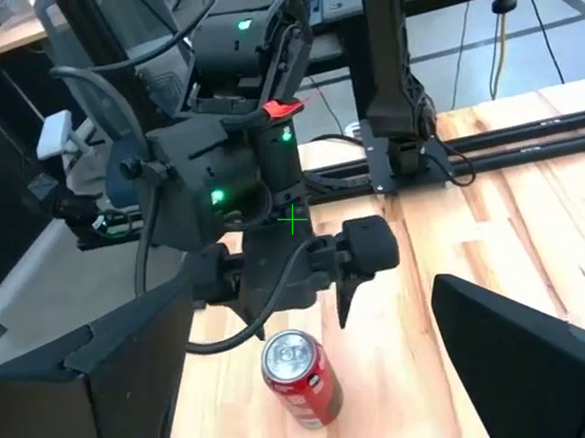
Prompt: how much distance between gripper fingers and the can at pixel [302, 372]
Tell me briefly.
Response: I estimate 27.9 centimetres.

